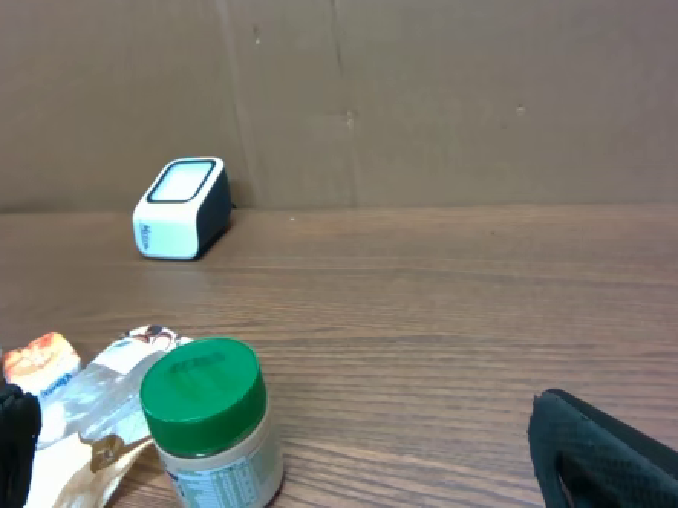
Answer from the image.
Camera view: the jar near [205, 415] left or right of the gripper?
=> left
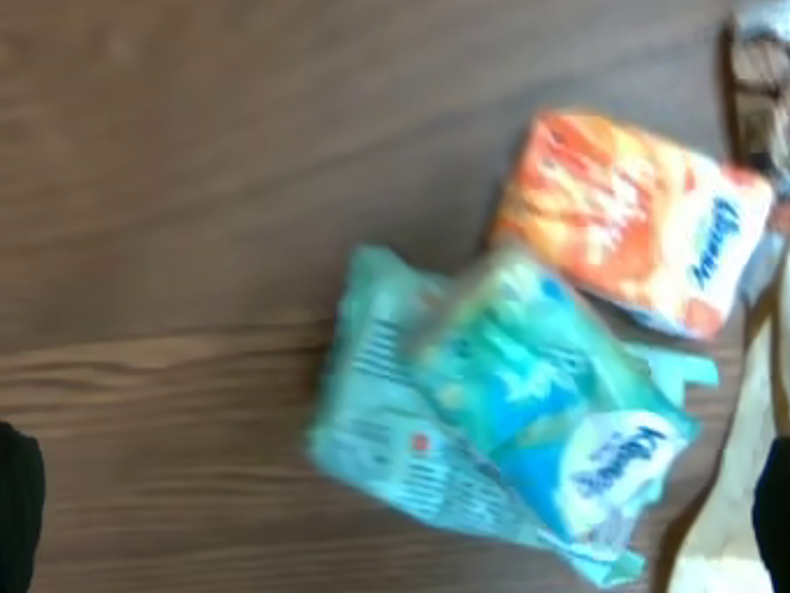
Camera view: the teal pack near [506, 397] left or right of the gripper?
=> right
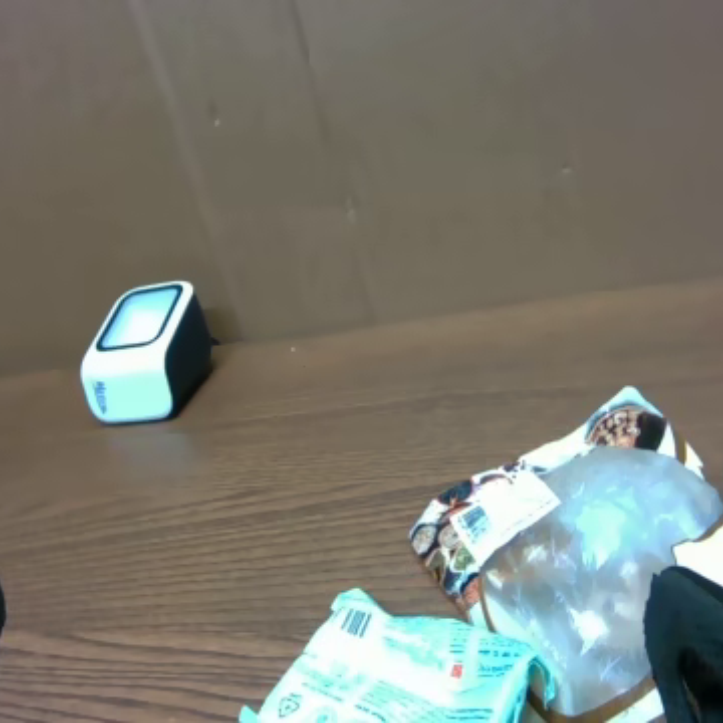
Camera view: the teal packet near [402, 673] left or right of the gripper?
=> right
